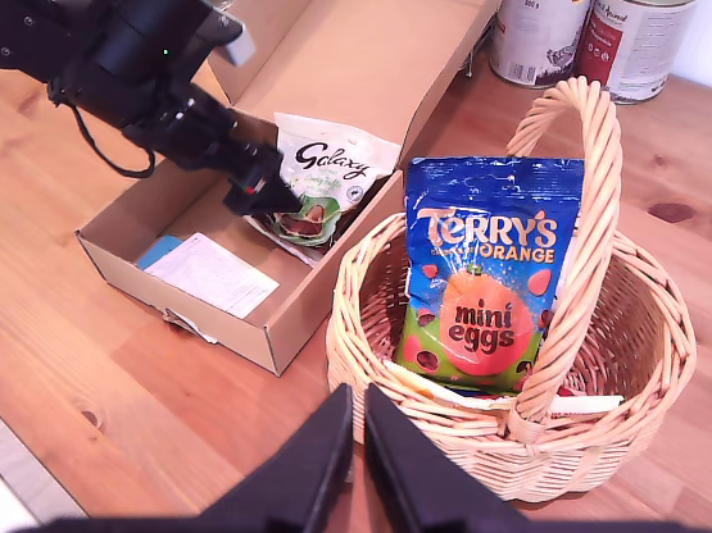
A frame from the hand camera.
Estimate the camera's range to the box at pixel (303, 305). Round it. The camera is 45 centimeters from the box at pixel (303, 305).
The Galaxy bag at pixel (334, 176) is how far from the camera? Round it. Close to 52 centimeters.
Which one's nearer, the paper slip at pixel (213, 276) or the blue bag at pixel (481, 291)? The blue bag, I think.
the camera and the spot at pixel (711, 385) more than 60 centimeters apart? No
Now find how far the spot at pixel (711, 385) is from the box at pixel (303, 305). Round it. Approximately 32 centimeters.
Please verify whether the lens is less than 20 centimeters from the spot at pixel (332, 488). Yes
